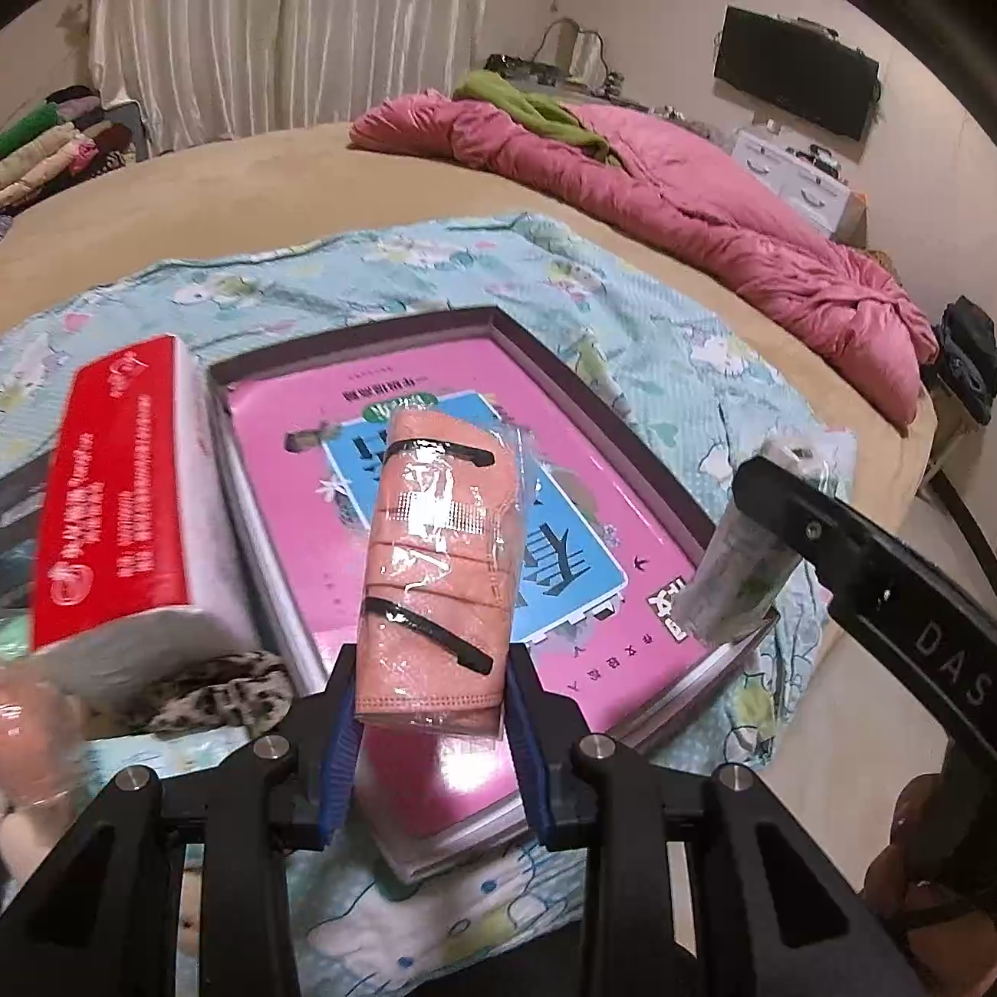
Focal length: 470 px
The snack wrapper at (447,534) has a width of 4.0 cm.
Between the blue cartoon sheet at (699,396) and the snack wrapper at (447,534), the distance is 33.6 cm.
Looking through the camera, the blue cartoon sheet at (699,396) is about 34.4 cm away.
